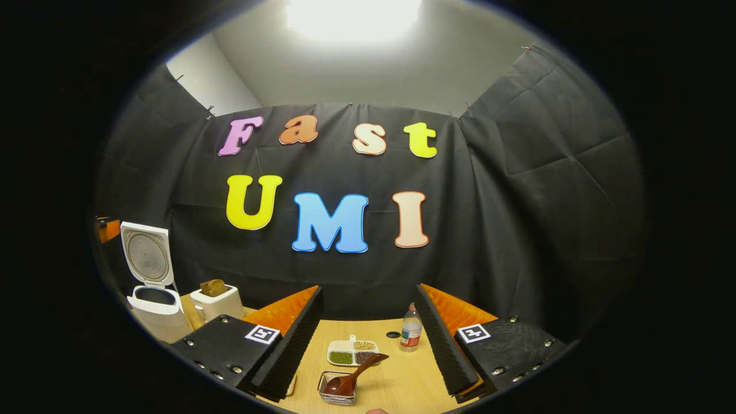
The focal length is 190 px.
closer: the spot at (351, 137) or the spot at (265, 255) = spot at (265, 255)
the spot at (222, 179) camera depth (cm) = 80.2
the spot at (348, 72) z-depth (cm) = 164.8
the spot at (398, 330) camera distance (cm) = 57.1
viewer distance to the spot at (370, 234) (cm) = 85.7
